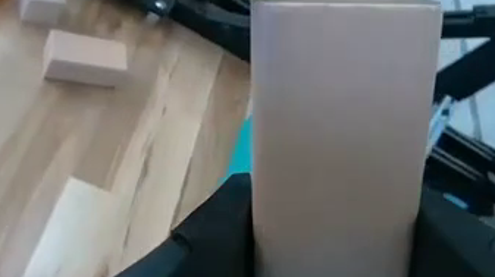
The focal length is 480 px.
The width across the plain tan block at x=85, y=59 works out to 3.9 cm.
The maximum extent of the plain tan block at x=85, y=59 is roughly 6.3 cm.
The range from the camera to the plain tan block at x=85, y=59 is 38.8 cm.
